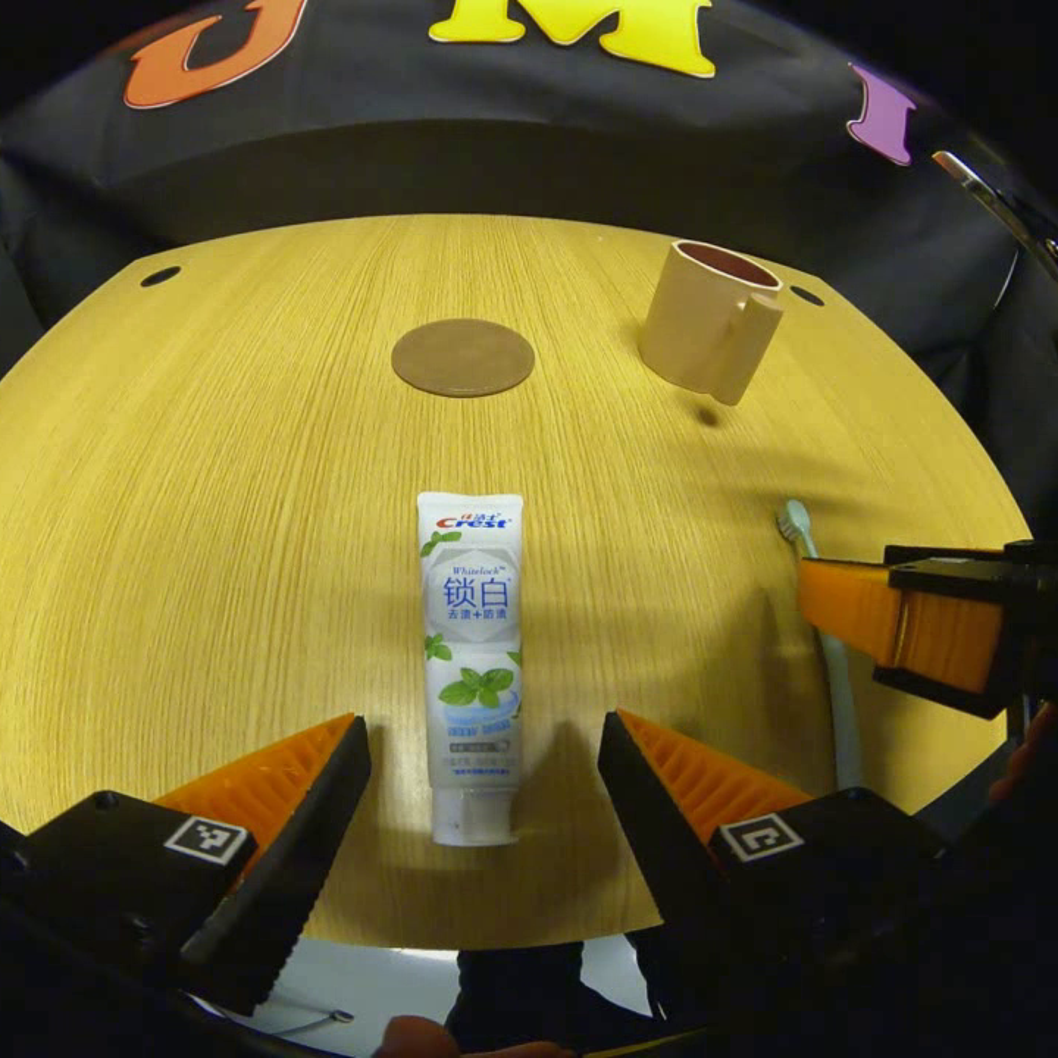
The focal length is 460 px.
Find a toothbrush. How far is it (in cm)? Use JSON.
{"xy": [841, 703], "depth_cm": 14.8}
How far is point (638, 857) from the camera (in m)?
0.091
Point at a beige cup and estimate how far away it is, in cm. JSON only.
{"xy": [710, 335], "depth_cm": 22.0}
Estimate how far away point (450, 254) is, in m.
0.355
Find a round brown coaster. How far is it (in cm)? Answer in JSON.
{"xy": [463, 357], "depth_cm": 25.5}
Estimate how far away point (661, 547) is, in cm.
19.3
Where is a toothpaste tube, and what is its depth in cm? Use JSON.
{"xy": [470, 661], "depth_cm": 13.9}
